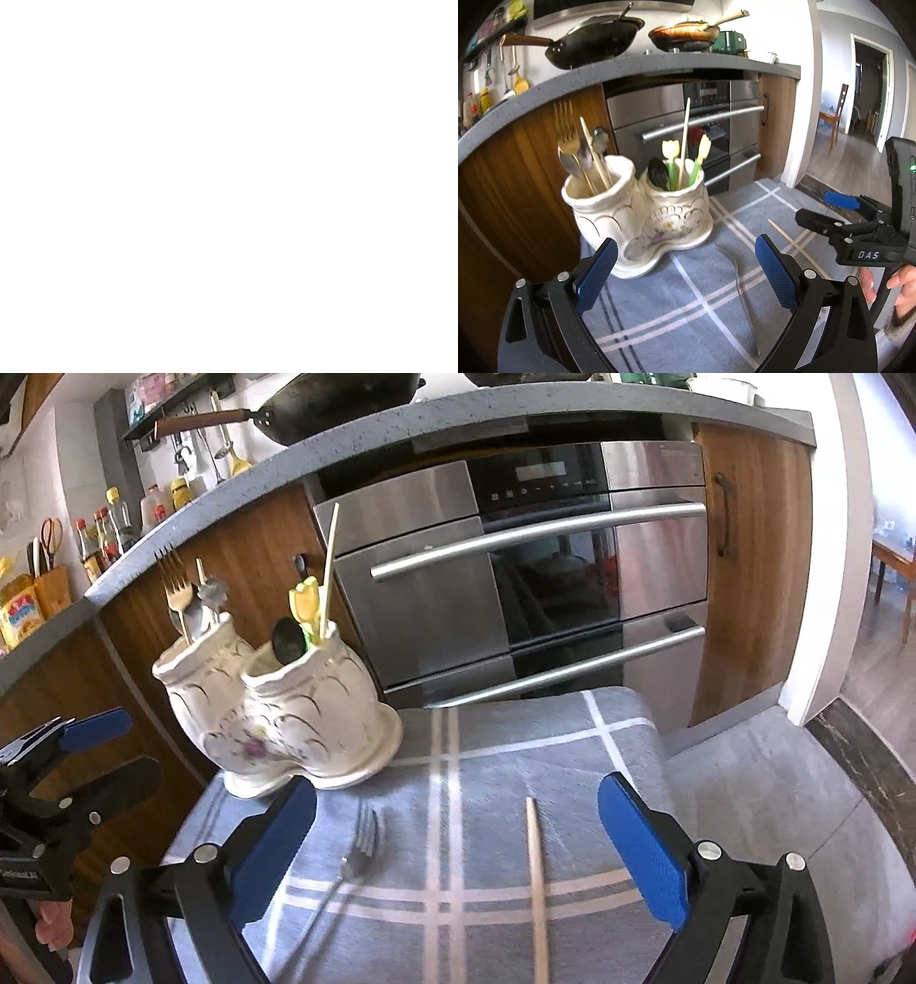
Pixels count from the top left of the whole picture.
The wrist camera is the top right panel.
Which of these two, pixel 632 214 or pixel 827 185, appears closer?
pixel 632 214

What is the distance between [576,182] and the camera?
0.569 ft

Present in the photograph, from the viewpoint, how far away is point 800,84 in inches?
29.20

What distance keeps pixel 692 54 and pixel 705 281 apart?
1.584 feet

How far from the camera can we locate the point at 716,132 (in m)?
0.57

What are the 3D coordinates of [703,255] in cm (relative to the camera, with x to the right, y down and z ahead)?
(2.4, 10.0, 25.8)

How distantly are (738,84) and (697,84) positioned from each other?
0.615 ft

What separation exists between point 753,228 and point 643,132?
0.33 m

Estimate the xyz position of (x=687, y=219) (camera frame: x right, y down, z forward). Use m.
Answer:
(0.001, 0.036, 0.212)

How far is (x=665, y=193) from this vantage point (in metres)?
0.19

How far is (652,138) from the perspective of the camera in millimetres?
389

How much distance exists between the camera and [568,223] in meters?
0.39

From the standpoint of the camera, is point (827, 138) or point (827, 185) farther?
point (827, 138)

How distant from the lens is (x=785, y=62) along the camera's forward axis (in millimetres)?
740

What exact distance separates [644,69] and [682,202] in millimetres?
305

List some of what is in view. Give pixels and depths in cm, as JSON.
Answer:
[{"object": "wooden chopstick", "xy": [793, 243], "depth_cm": 25.0}, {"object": "gold fork", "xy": [568, 138], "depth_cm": 16.1}, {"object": "silver fork", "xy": [741, 298], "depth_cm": 19.6}, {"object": "white ceramic double-cup utensil holder", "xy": [641, 218], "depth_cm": 18.1}, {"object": "grey checked cloth", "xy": [681, 304], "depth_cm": 19.7}]

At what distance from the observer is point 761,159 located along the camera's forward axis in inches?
33.34
